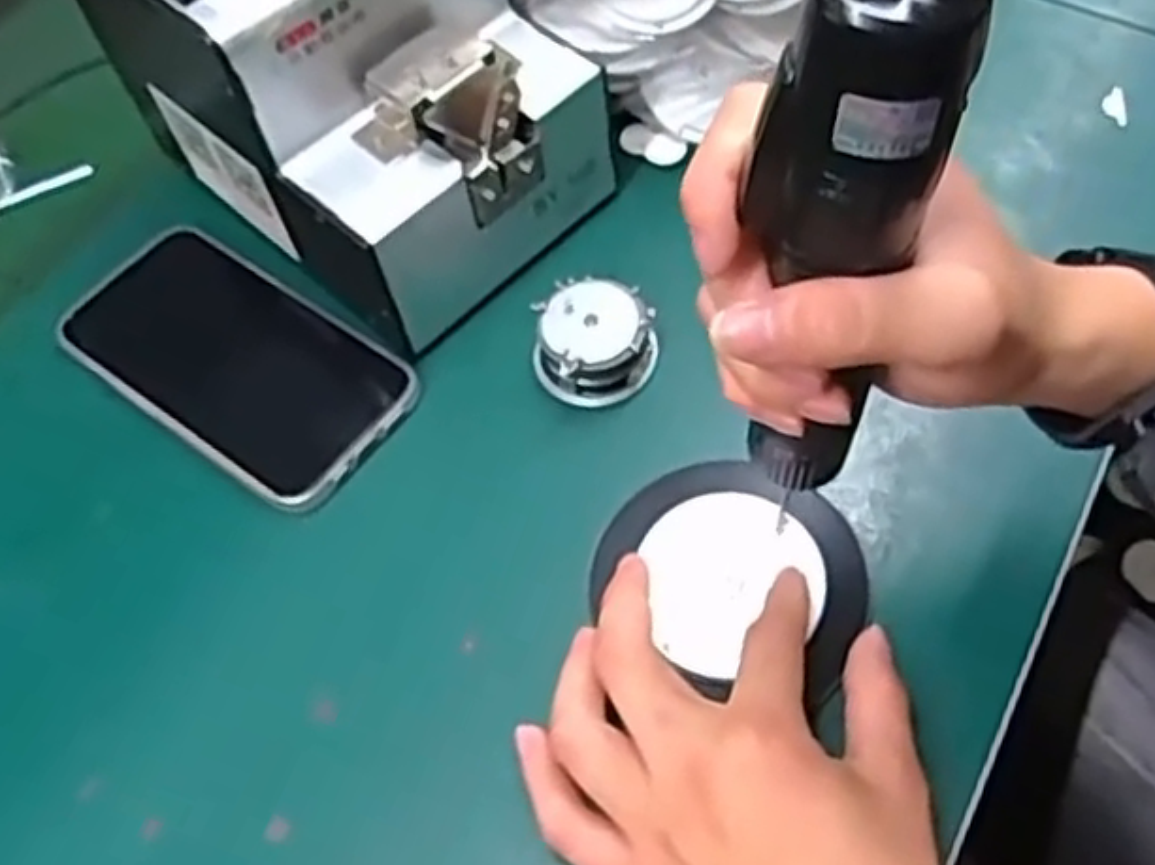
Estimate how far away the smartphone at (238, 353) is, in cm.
49.1
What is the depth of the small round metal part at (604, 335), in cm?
48.5
